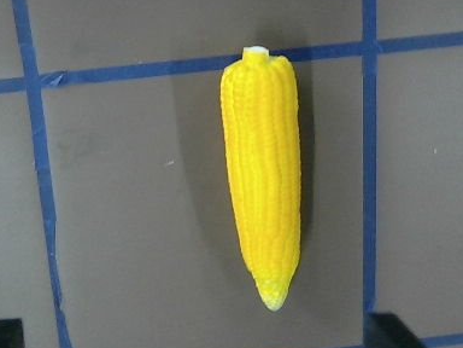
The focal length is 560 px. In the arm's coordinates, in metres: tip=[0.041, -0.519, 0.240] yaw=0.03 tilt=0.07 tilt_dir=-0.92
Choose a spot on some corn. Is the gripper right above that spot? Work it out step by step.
Corn: pixel (258, 88)
Going straight down, the gripper lands at: (154, 151)
Offset right in the picture ≈ 0.064 m
Offset up in the picture ≈ 0.048 m
Picture right, in the arm's axes = (cos(yaw), sin(yaw)) = (cos(0.03), sin(0.03)) = (1.000, 0.030)
Picture up, in the arm's axes = (-sin(yaw), cos(yaw)) = (-0.030, 1.000)
Move = offset right · picture right + offset up · picture up = 0.064 · (1.000, 0.030) + 0.048 · (-0.030, 1.000) = (0.063, 0.050) m
New position = tip + move = (0.041, -0.519) + (0.063, 0.050) = (0.104, -0.469) m
Distance to move = √(0.063² + 0.050²) = 0.080 m
Lined up (within 0.02 m)? 0.080 ≥ 0.02, so no
